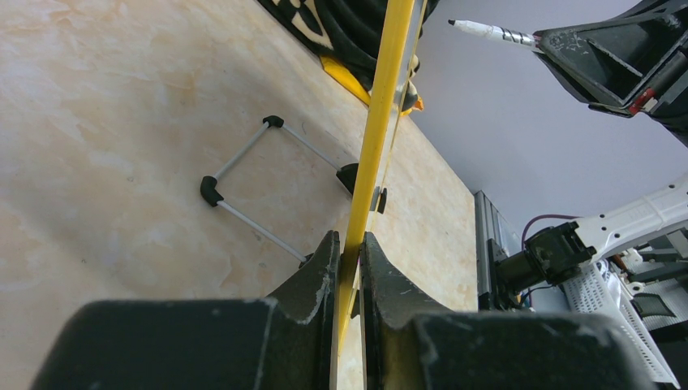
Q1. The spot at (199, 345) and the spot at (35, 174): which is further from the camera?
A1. The spot at (35, 174), it's more distant.

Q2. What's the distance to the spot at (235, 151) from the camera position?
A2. The spot at (235, 151) sits about 318mm away.

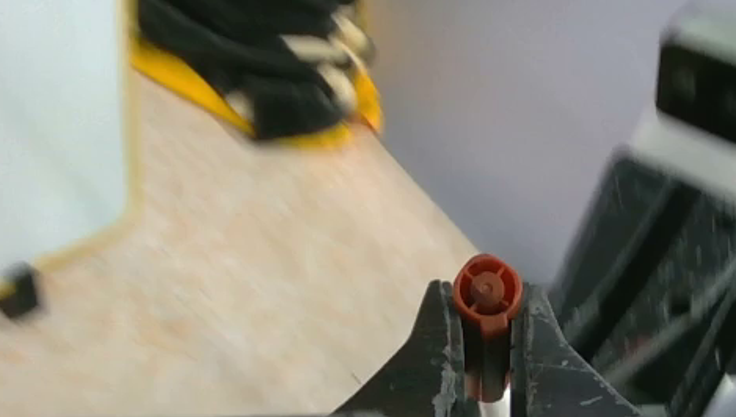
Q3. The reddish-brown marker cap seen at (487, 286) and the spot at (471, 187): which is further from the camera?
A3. The spot at (471, 187), it's more distant.

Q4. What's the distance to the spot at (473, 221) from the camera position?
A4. The spot at (473, 221) sits about 867mm away.

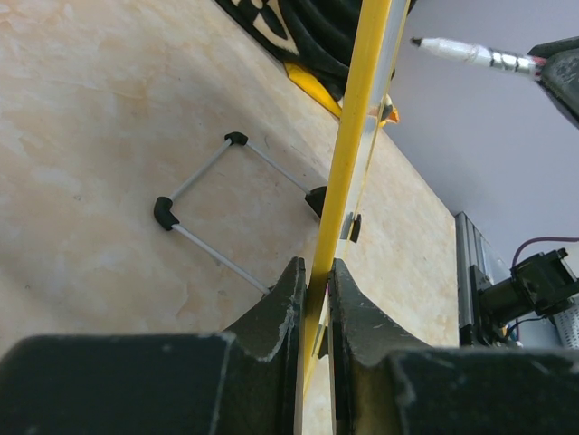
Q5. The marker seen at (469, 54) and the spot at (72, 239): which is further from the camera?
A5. The spot at (72, 239), it's more distant.

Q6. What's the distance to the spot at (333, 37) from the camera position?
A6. The spot at (333, 37) sits about 554mm away.

